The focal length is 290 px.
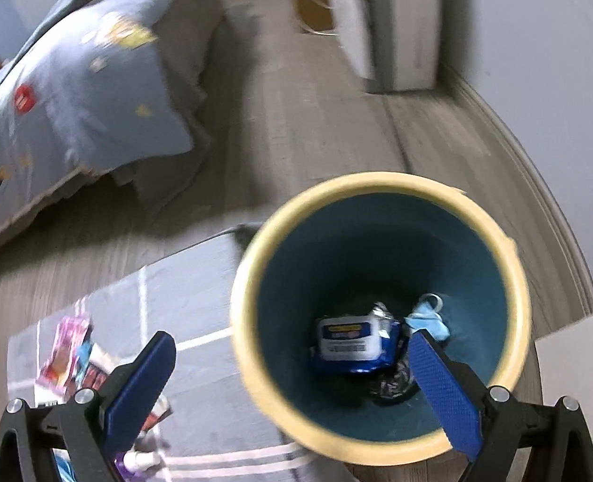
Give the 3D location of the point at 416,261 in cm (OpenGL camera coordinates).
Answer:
(15.2, -2.4, -34.5)

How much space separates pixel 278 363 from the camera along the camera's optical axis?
256 millimetres

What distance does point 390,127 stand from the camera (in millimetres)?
682

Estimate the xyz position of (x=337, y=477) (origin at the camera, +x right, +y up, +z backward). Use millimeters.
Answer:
(41, -225, -207)

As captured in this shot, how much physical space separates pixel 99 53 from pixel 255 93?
59.1 cm

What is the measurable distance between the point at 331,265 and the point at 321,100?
2.059 ft

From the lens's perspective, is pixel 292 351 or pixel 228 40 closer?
pixel 292 351

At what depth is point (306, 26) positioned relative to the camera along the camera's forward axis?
1081mm

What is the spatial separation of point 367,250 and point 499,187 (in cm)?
44.5

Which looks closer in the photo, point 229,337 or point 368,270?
point 229,337

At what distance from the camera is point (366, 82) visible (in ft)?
2.467

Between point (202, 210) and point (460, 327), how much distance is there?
578mm

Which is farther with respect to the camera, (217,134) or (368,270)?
(217,134)

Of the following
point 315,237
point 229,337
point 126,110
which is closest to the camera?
point 229,337

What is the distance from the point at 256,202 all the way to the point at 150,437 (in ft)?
1.663

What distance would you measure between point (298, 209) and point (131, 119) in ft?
1.358

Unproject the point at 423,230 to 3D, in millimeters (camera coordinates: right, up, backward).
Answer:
(138, 13, -296)

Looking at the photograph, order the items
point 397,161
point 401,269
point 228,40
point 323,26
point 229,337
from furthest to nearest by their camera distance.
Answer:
1. point 228,40
2. point 323,26
3. point 397,161
4. point 401,269
5. point 229,337

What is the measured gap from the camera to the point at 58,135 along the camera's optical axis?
1.449 feet

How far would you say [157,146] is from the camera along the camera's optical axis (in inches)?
20.30

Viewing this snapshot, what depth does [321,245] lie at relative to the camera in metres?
0.314

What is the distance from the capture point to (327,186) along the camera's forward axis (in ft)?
0.912

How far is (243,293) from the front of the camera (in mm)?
239
